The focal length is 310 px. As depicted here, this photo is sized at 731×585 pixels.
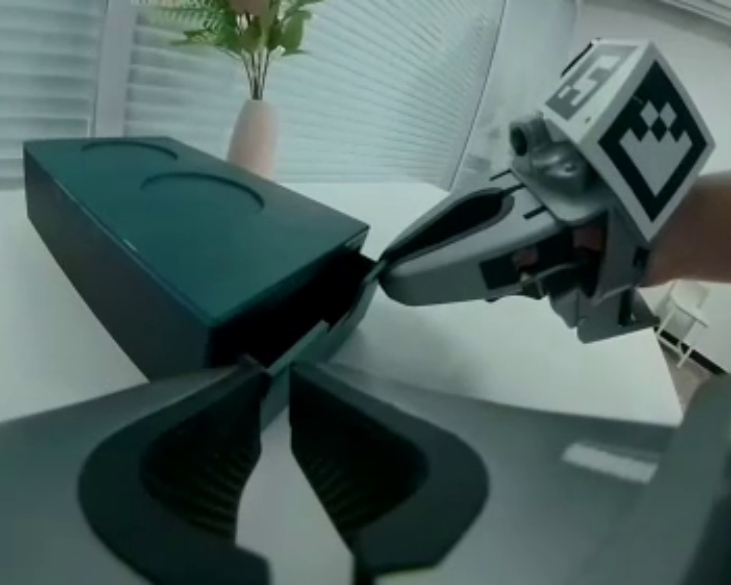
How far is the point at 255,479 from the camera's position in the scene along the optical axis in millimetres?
125

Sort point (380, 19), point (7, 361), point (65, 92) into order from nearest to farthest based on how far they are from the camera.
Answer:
point (7, 361), point (65, 92), point (380, 19)

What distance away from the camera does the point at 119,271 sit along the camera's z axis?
10.8 cm

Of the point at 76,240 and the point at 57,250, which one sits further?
the point at 57,250

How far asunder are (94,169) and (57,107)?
0.173 m

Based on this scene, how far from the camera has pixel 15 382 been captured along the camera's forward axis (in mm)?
91

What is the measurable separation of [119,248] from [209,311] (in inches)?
2.09

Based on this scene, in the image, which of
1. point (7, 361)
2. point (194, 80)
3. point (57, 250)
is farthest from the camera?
point (194, 80)

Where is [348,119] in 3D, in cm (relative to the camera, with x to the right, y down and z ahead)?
(-1.9, -31.9, 53.2)

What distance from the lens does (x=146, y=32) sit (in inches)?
8.06

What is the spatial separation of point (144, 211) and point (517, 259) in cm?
19.4

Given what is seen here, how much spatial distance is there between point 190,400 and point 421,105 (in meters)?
0.802

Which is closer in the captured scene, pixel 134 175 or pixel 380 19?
pixel 134 175

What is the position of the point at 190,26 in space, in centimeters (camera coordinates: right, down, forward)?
(-13.9, -22.4, 17.5)

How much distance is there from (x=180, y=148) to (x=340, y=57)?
35.9 centimetres

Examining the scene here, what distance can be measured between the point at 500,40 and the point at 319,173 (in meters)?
0.863

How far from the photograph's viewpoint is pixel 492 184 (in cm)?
20.9

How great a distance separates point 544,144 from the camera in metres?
0.168

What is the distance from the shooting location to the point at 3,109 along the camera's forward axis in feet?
0.442

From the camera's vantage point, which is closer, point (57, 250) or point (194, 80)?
point (57, 250)

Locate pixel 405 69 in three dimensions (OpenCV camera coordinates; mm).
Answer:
(109, -460, 573)

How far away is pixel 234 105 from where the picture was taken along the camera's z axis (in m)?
0.352

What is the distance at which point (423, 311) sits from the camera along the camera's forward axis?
298 mm
